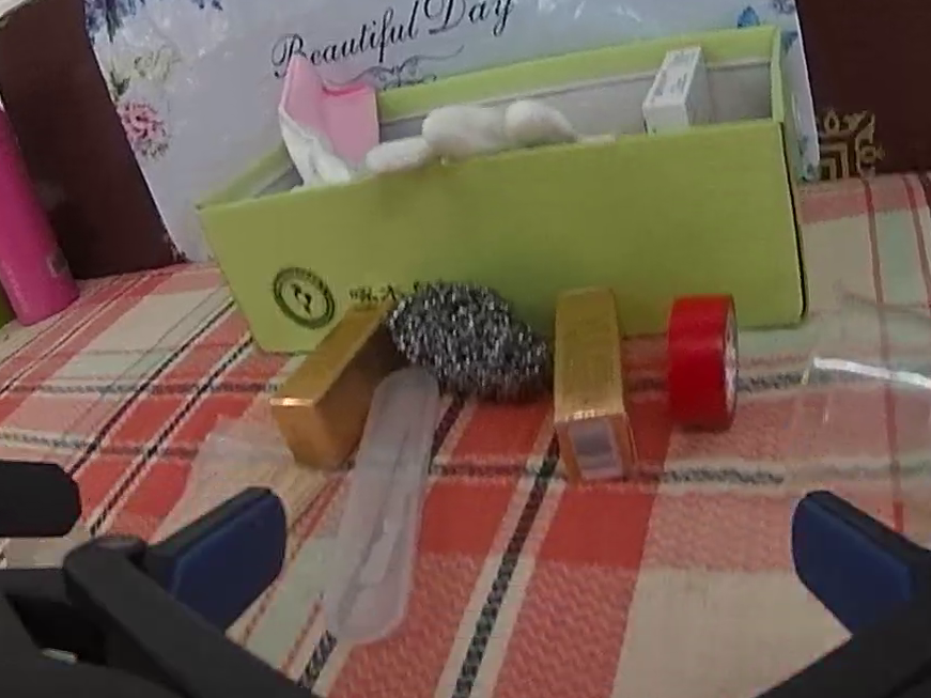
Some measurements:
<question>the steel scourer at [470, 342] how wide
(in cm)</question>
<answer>4.5 cm</answer>
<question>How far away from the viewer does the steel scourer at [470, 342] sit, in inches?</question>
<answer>12.1 in</answer>
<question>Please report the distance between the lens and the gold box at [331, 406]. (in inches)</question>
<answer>12.1 in</answer>
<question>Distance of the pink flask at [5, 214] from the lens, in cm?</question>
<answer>56.4 cm</answer>
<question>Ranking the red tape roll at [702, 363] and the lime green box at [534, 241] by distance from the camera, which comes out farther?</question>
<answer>The lime green box</answer>
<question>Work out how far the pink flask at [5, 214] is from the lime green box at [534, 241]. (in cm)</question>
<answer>51.1 cm</answer>
